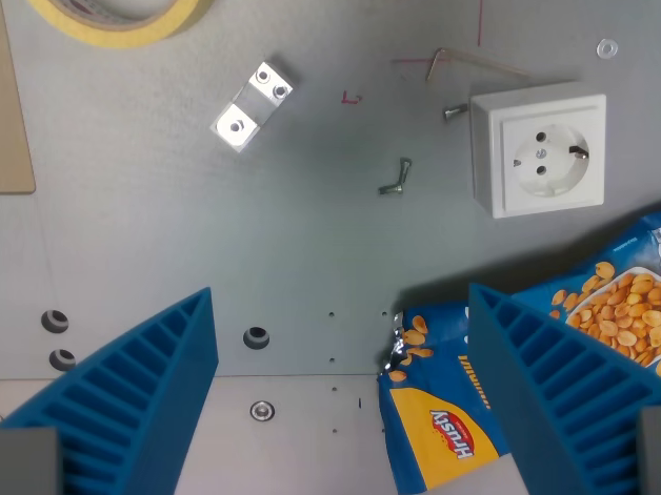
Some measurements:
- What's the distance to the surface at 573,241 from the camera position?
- 41.0 cm
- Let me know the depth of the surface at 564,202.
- 35.4 cm
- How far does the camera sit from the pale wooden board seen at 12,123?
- 38.5 cm
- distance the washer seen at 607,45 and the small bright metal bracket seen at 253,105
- 20.5 cm
